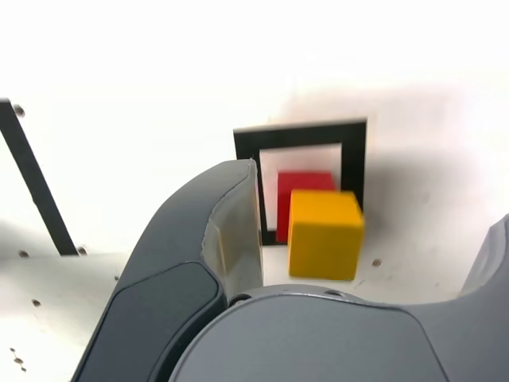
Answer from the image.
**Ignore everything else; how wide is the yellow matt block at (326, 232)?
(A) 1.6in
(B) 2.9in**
(A) 1.6in

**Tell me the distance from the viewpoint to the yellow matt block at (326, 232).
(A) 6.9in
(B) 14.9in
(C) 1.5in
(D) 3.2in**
(A) 6.9in

